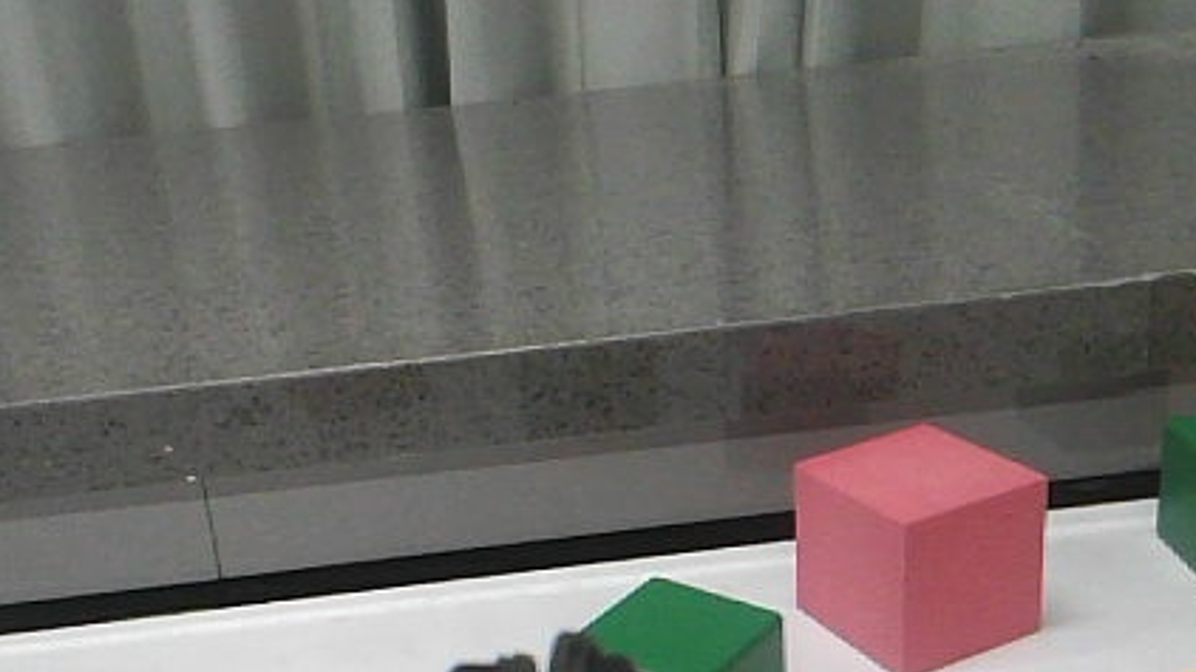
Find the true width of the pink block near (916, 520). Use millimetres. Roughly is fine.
83 millimeters.
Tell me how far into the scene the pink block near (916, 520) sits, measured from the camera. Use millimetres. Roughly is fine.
449 millimeters.
